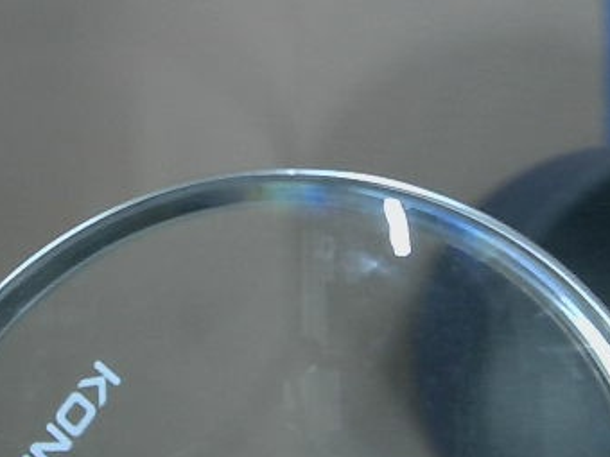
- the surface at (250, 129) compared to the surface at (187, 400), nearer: The surface at (187, 400)
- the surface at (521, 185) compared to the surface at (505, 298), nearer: The surface at (505, 298)
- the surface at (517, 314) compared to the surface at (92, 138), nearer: The surface at (517, 314)
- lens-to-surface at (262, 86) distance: 12.2 inches
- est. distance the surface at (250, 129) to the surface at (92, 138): 2.3 inches
